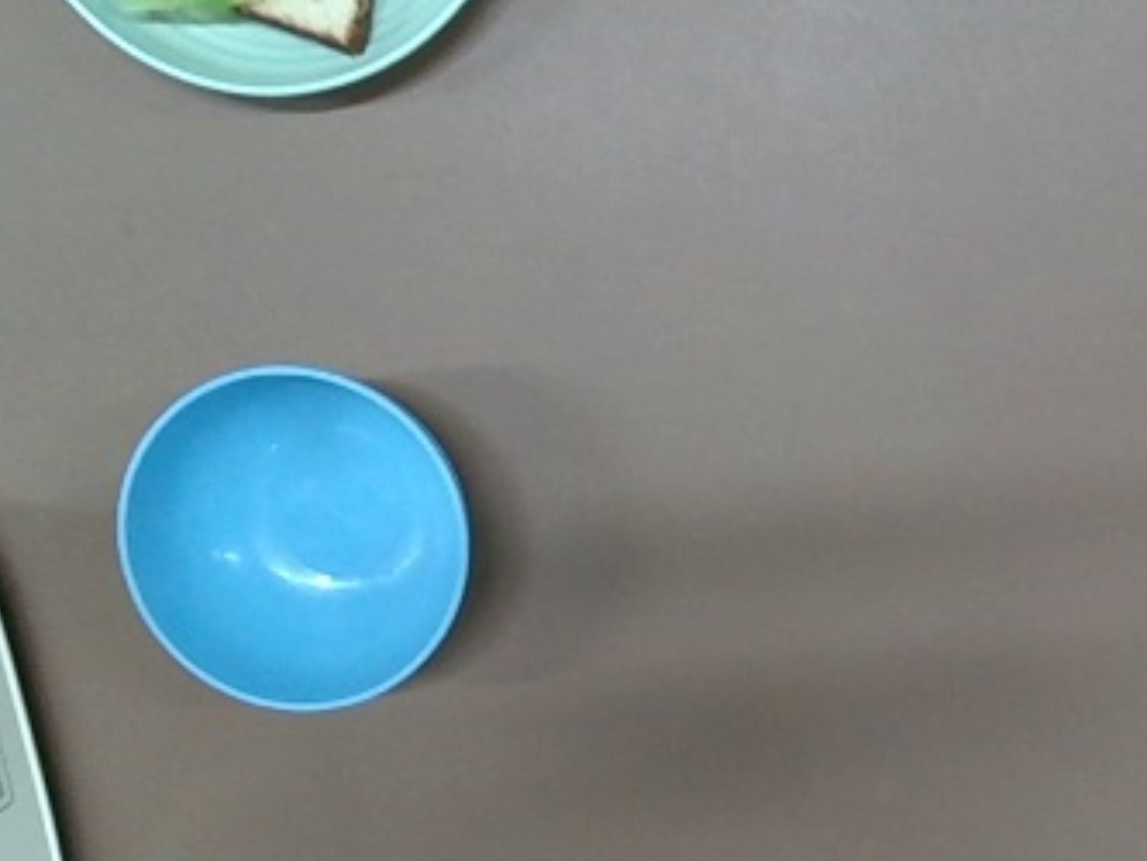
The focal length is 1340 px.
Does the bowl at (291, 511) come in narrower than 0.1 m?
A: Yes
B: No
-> B
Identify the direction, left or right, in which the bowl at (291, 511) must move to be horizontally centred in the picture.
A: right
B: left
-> A
